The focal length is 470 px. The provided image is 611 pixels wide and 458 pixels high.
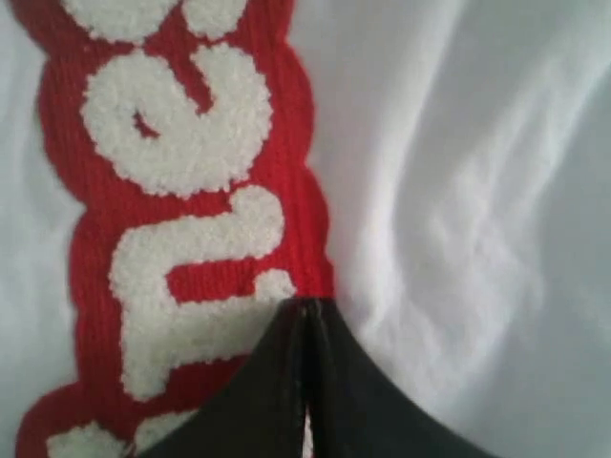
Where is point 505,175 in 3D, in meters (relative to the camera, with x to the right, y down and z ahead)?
(0.051, -0.008, 0.120)

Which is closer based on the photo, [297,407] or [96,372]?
[297,407]

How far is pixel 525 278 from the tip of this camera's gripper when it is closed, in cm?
5.6

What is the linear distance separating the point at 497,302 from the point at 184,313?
0.253ft

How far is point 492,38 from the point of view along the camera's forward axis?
11.9 centimetres

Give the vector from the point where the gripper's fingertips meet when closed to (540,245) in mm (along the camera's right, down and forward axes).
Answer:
(59, -22, 1)

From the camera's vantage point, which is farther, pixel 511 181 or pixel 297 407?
pixel 511 181

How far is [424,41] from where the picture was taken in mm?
117

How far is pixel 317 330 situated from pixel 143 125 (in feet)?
0.198

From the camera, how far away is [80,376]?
0.349 feet

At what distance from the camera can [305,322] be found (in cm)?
10.1

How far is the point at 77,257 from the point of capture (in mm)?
107

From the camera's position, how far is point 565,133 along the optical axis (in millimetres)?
120

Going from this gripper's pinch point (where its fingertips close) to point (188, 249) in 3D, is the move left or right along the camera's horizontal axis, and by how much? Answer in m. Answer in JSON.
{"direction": "left", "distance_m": 0.028}

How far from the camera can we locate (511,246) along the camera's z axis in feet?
0.393

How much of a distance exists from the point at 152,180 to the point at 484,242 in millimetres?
83

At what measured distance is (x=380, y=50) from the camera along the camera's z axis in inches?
4.57

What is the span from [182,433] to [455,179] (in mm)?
86

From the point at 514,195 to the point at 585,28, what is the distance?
0.046 m

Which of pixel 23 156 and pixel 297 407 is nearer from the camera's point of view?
pixel 297 407

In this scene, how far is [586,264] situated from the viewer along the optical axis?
12.0 cm

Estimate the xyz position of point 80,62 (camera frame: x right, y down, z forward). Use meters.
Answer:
(-0.051, -0.033, 0.108)

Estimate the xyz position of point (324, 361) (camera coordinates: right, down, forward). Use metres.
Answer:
(0.004, 0.028, 0.086)

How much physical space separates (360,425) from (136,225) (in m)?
0.068
